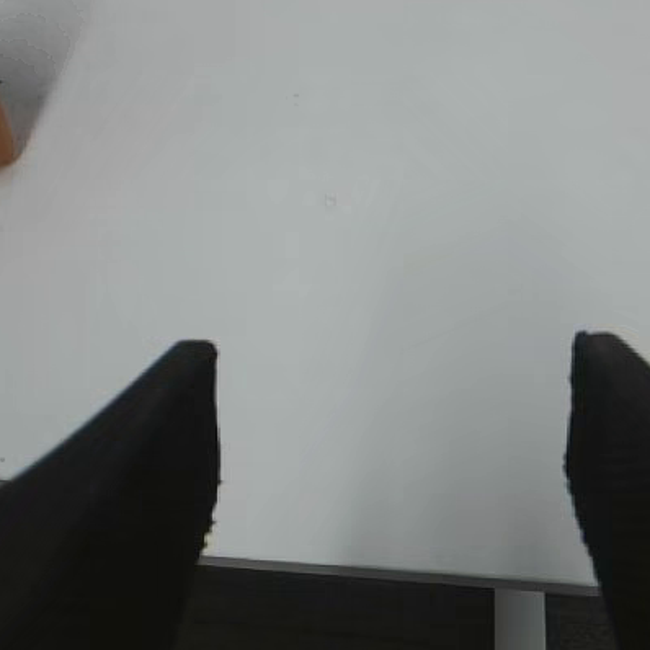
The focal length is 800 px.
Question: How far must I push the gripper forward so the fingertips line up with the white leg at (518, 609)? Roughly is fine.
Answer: Approximately 17 cm

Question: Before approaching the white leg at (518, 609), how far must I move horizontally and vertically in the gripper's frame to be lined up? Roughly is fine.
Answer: 6 cm right / 25 cm down

